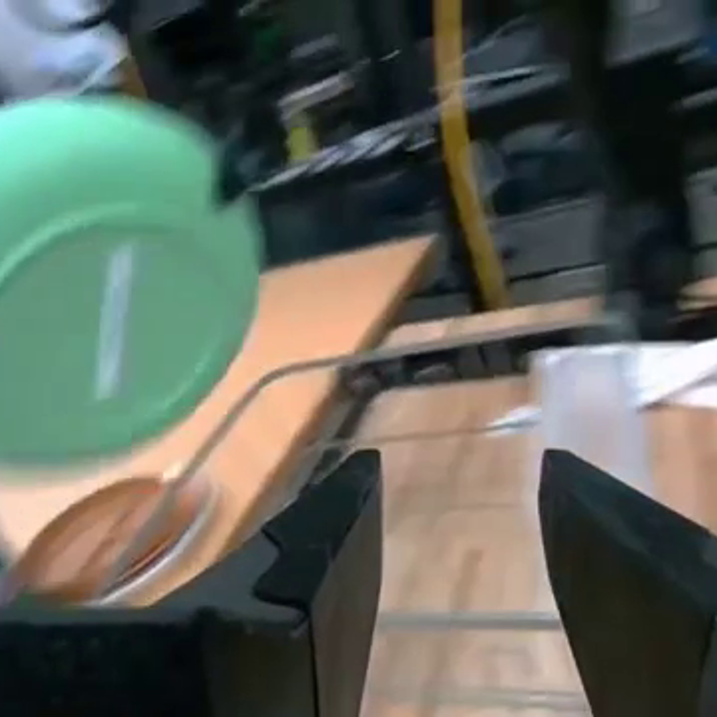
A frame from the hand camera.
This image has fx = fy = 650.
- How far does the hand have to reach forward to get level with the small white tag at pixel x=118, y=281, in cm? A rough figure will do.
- ~26 centimeters
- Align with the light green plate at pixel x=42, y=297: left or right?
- Left
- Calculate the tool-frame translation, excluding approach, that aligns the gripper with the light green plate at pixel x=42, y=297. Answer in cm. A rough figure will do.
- 20 centimeters to the left, 3 centimeters down
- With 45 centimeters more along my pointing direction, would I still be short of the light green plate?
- Nope
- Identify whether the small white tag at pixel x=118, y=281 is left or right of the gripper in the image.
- Left
